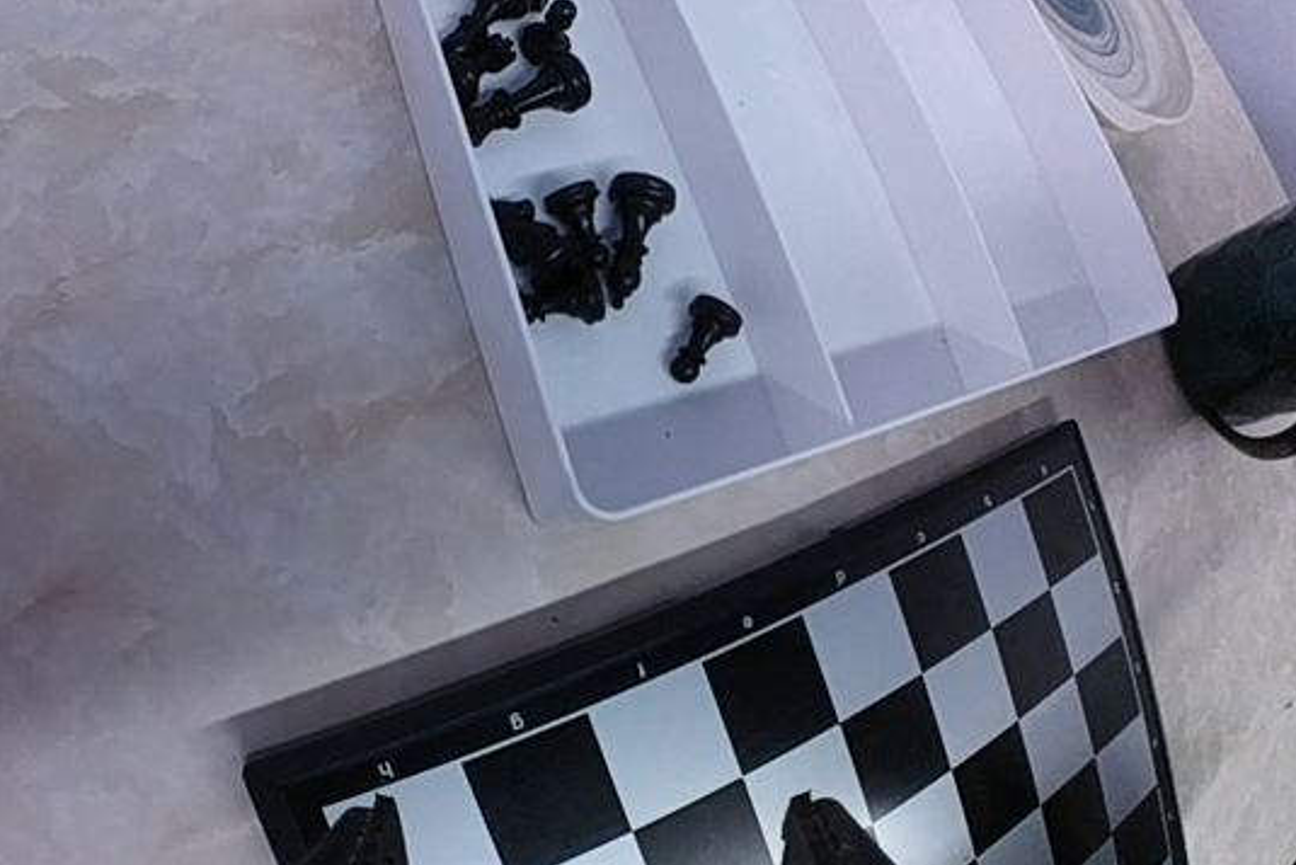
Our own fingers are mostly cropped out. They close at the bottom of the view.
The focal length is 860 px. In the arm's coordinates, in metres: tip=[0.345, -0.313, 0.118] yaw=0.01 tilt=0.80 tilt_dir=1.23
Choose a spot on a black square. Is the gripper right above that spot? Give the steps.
Black square: at (543, 788)
Going straight down, the gripper lands at: (452, 764)
Gap right in the picture ≈ 0.022 m
Gap up in the picture ≈ -0.006 m
Picture right, in the arm's axes = (cos(yaw), sin(yaw)) = (cos(0.01), sin(0.01)) = (1.000, 0.010)
Picture up, in the arm's axes = (-sin(yaw), cos(yaw)) = (-0.010, 1.000)
Move = gap right * picture right + gap up * picture up = 0.022 * (1.000, 0.010) + (-0.006) * (-0.010, 1.000) = (0.022, -0.006) m
Goal = tip + move = (0.345, -0.313) + (0.022, -0.006) = (0.367, -0.319) m
Distance to move = sqrt(0.022^2 + (-0.006)^2) = 0.023 m
Lined up (within 0.02 m)? 0.023 >= 0.02, so no
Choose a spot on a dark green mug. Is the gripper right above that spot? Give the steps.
Dark green mug: at (1260, 345)
Going straight down, the gripper lands at: (452, 764)
Gap right in the picture ≈ 0.317 m
Gap up in the picture ≈ 0.123 m
Picture right, in the arm's axes = (cos(yaw), sin(yaw)) = (cos(0.01), sin(0.01)) = (1.000, 0.010)
Picture up, in the arm's axes = (-sin(yaw), cos(yaw)) = (-0.010, 1.000)
Move = gap right * picture right + gap up * picture up = 0.317 * (1.000, 0.010) + 0.123 * (-0.010, 1.000) = (0.316, 0.126) m
Goal = tip + move = (0.345, -0.313) + (0.316, 0.126) = (0.661, -0.187) m
Distance to move = sqrt(0.316^2 + 0.126^2) = 0.340 m
Lined up (within 0.02 m)? 0.340 >= 0.02, so no
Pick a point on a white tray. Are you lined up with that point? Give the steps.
White tray: at (914, 219)
Going straight down, the gripper lands at: (452, 764)
Gap right in the picture ≈ 0.157 m
Gap up in the picture ≈ 0.163 m
Picture right, in the arm's axes = (cos(yaw), sin(yaw)) = (cos(0.01), sin(0.01)) = (1.000, 0.010)
Picture up, in the arm's axes = (-sin(yaw), cos(yaw)) = (-0.010, 1.000)
Move = gap right * picture right + gap up * picture up = 0.157 * (1.000, 0.010) + 0.163 * (-0.010, 1.000) = (0.155, 0.165) m
Goal = tip + move = (0.345, -0.313) + (0.155, 0.165) = (0.500, -0.148) m
Distance to move = sqrt(0.155^2 + 0.165^2) = 0.226 m
Lined up (within 0.02 m)? 0.226 >= 0.02, so no
